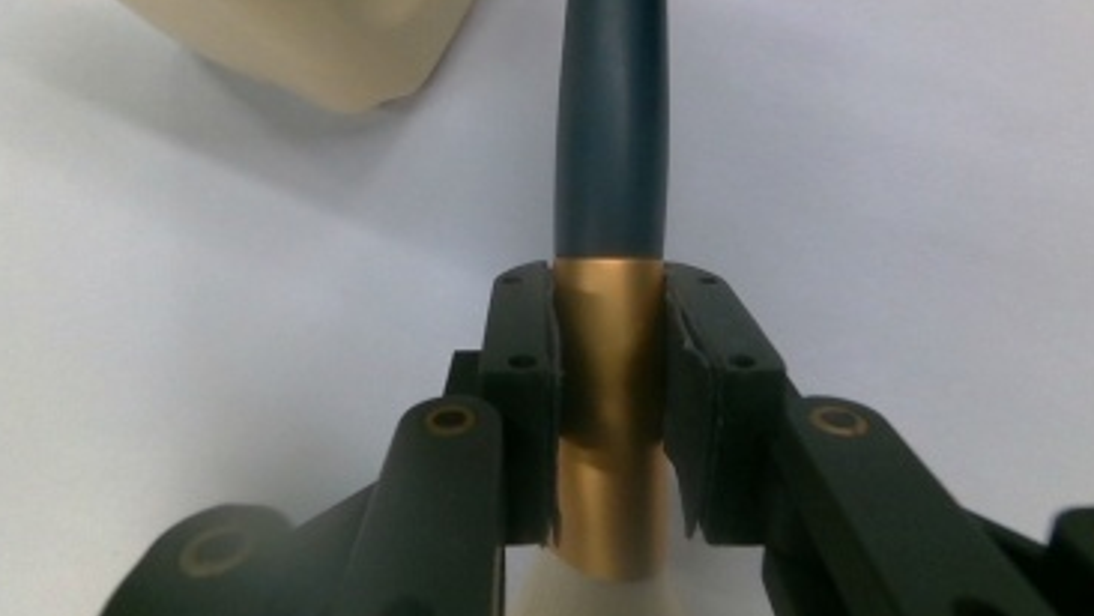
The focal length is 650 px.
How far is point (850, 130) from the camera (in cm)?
14.9
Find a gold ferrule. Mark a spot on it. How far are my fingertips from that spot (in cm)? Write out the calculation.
Where the fingertips would meet: at (597, 314), depth ≈ 11.2 cm
Gold ferrule: at (611, 536), depth ≈ 8.4 cm
Forward = object depth − fingertip depth = 8.4 − 11.2 = -2.8 cm
Right of the fingertips ≈ 0.0 cm
Down from the fingertips ≈ 2.7 cm
Distance = √(forward² + right² + down²) = √((-2.8)² + 0.0² + 2.7²) = 3.9 cm
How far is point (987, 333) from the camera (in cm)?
13.9
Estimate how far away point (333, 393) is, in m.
0.152
